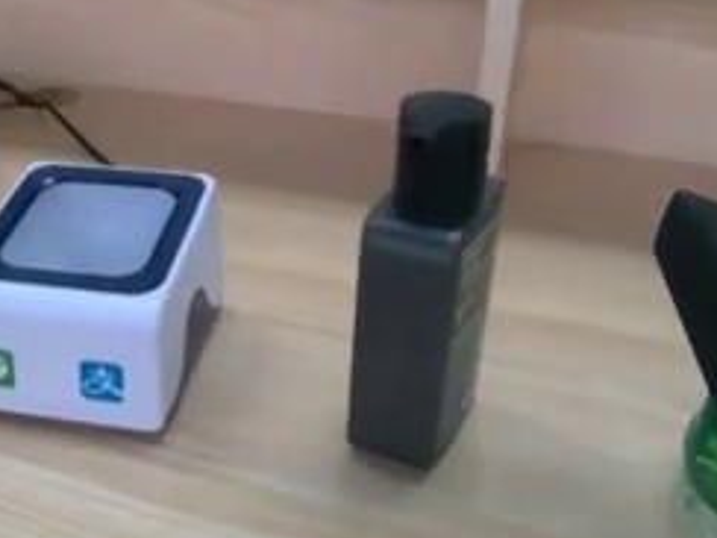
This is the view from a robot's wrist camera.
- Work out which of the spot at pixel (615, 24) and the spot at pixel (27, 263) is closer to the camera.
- Pretty sure it's the spot at pixel (27, 263).
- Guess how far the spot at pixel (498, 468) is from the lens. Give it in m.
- It's about 0.379 m away.
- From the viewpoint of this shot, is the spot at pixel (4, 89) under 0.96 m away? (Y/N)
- Y.
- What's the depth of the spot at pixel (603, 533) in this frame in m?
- About 0.354 m.
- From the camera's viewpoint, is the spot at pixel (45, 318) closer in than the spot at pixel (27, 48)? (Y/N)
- Y.
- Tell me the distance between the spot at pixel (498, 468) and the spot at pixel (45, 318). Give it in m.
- About 0.182 m, straight-line.
